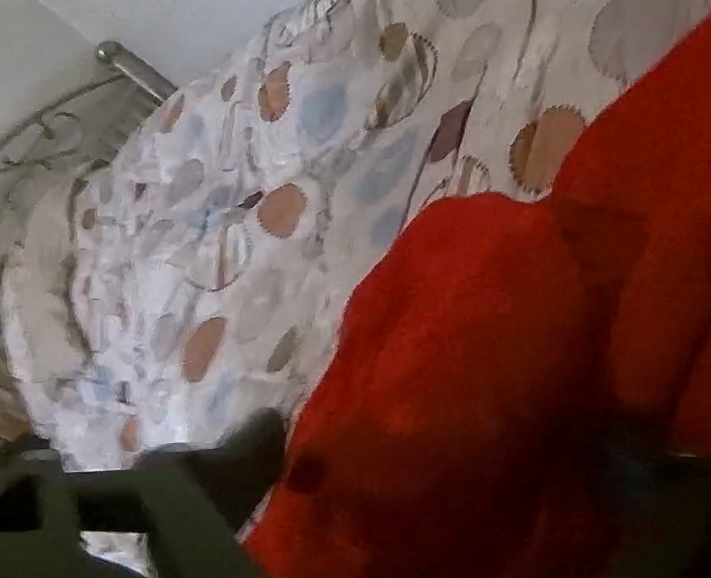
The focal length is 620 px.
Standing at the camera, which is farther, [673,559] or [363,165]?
[363,165]

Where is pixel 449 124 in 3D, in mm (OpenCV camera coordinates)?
(58, -104, 381)

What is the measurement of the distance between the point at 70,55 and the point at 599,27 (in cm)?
193.3

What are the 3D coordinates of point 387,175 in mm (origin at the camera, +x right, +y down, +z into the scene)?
(21, -78, 428)

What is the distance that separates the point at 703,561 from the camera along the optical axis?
6.3 centimetres

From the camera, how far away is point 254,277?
21.50 inches

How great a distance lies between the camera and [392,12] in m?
0.499

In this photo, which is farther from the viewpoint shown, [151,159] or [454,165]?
[151,159]

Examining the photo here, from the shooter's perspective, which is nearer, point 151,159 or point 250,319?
point 250,319

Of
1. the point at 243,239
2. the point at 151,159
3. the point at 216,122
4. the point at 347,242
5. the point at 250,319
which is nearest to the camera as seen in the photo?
the point at 347,242

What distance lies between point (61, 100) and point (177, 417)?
1.498 meters

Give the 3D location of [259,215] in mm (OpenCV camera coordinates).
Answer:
(-89, -67, 567)

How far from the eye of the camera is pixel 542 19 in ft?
1.093

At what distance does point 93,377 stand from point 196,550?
0.934 m

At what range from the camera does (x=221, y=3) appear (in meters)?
1.605

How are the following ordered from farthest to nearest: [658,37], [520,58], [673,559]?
[520,58] > [658,37] > [673,559]

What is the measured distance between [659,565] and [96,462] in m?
0.900

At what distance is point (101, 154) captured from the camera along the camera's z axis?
1.724 metres

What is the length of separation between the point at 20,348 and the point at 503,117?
0.987 meters

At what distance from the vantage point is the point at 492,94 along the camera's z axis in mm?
349

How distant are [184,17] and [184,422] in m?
1.494

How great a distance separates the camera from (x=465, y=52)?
0.407m

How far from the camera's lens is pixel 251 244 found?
1.847ft
